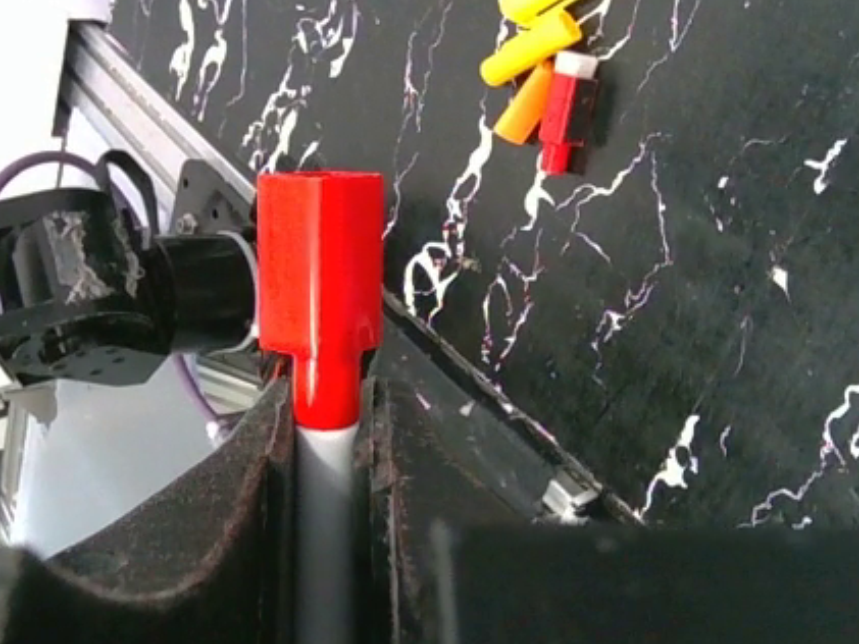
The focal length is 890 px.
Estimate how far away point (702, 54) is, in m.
0.273
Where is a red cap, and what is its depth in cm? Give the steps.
Position in the image: (321, 208)
Endpoints: (260, 301), (380, 301)
Size in pixels = 380 - 260 = 120 px
True size ~ 1.4 cm
Distance from the camera = focal length * true size / size in pixels = 890 * 1.4 / 120 = 10.4 cm
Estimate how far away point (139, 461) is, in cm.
63.2
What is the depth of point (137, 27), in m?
0.589
